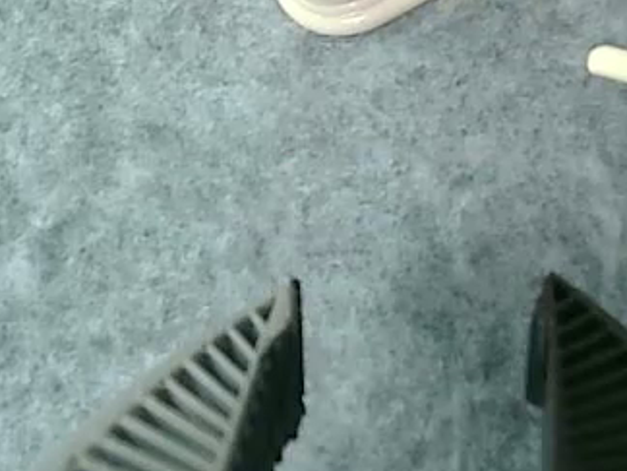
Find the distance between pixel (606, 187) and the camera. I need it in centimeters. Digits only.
15.0
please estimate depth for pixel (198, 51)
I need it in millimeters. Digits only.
188
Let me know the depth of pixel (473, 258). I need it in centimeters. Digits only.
15.6
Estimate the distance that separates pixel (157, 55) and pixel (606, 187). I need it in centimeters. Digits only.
10.0
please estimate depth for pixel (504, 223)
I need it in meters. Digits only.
0.155
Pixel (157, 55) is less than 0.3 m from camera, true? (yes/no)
Yes
